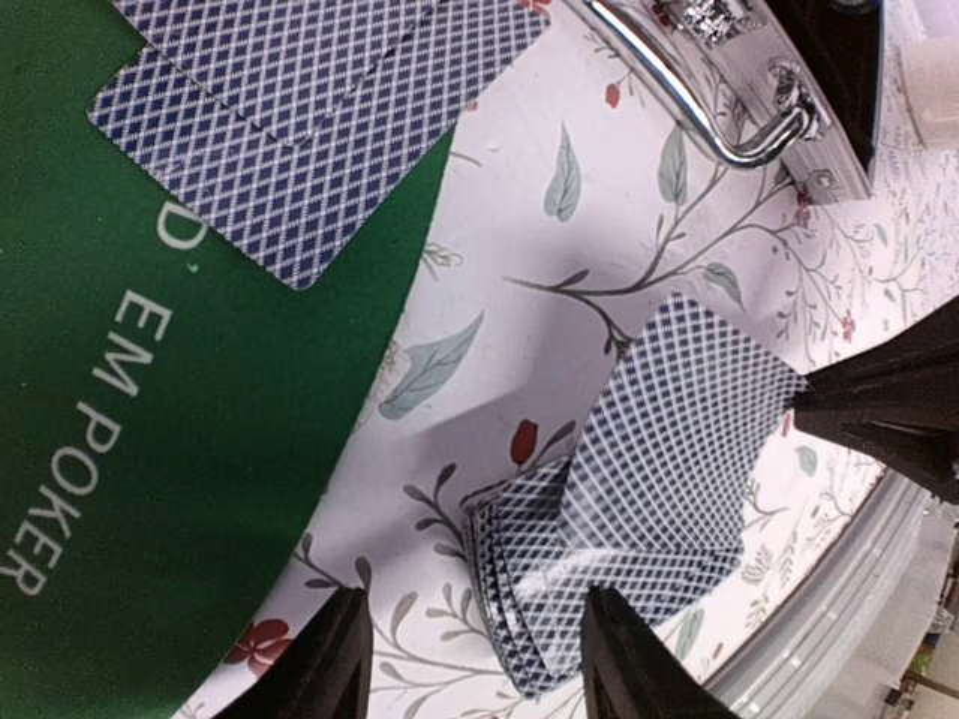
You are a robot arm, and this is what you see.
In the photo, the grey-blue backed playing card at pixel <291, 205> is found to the left of the gripper.
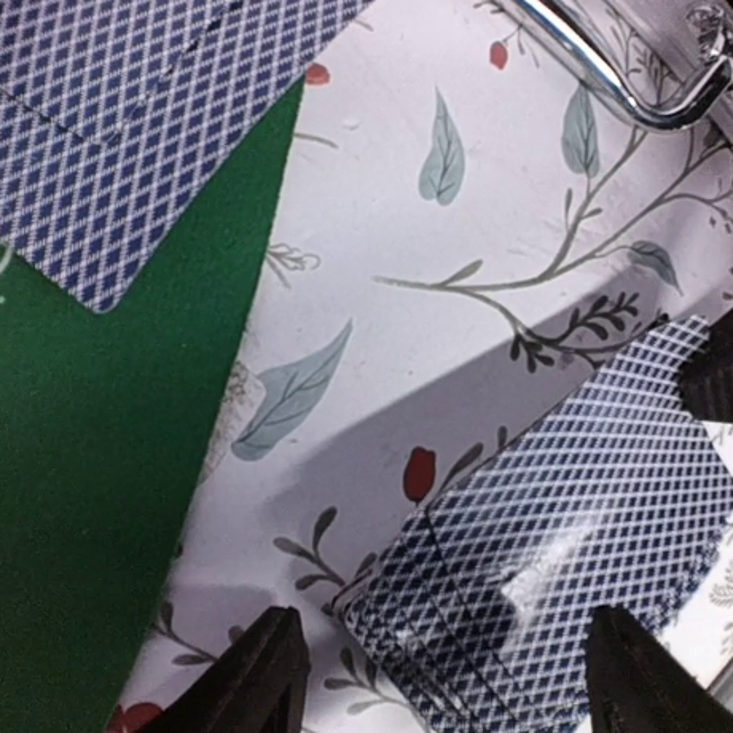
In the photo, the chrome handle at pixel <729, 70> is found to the right of the gripper.
